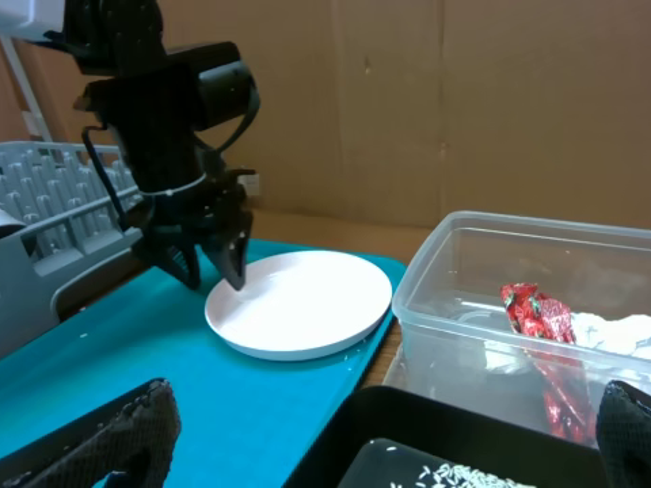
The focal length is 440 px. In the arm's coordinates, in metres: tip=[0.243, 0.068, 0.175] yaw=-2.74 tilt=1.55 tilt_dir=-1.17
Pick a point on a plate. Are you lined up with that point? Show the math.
Plate: at (309, 305)
Where the gripper would land, going straight down: below the picture
Gap right in the picture ≈ -0.084 m
Gap up in the picture ≈ 0.313 m
Picture right, in the arm's axes = (cos(yaw), sin(yaw)) = (cos(-2.74), sin(-2.74)) = (-0.920, -0.391)
Picture up, in the arm's axes = (-sin(yaw), cos(yaw)) = (0.391, -0.920)
Move = gap right × picture right + gap up × picture up = -0.084 × (-0.920, -0.391) + 0.313 × (0.391, -0.920) = (0.200, -0.255) m
New position = tip + move = (0.243, 0.068) + (0.200, -0.255) = (0.443, -0.187) m
Distance to move = √(0.200² + (-0.255)²) = 0.324 m
Lined up (within 0.02 m)? 0.324 ≥ 0.02, so no
